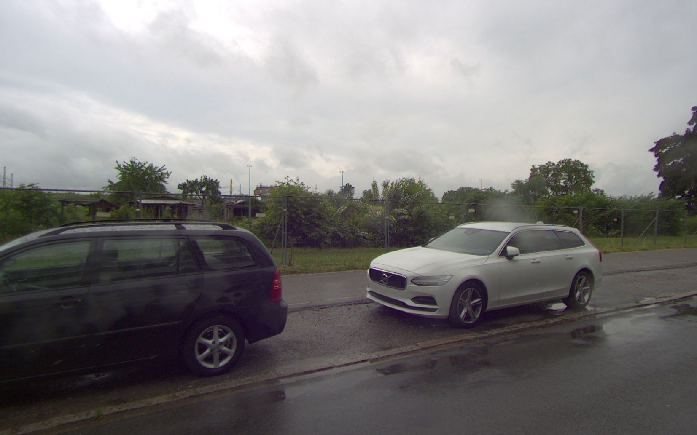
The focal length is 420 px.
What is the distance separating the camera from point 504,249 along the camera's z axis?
6624mm

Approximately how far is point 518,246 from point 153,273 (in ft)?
18.2

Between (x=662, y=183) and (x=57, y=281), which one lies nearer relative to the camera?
(x=57, y=281)

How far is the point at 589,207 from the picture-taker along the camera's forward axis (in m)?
33.1

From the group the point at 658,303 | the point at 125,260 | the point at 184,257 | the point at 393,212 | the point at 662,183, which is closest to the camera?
the point at 184,257

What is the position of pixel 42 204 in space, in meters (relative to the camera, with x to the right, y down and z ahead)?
(-12.17, -0.52, 16.01)

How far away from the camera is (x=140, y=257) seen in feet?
16.8

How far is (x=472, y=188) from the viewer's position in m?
29.1

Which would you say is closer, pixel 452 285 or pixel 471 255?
pixel 452 285

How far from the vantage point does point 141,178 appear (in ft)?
216

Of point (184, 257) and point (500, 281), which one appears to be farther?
point (500, 281)

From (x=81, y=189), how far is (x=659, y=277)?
13726 millimetres

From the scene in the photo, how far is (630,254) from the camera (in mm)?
15404

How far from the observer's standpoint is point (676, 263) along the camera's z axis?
13938mm

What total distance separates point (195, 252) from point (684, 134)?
213 feet

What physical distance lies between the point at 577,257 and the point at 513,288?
1.83m

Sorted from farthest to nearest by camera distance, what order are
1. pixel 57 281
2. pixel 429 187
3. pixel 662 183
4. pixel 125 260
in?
pixel 662 183, pixel 429 187, pixel 125 260, pixel 57 281

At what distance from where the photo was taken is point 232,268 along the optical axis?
4.28m

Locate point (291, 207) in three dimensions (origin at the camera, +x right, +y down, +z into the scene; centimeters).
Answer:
(-255, -43, 1844)

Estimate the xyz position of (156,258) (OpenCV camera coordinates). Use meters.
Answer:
(-2.40, 0.49, 5.10)

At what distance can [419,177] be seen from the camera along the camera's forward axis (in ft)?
78.9

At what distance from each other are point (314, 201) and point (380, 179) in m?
6.03

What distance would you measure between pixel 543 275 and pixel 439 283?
2318mm
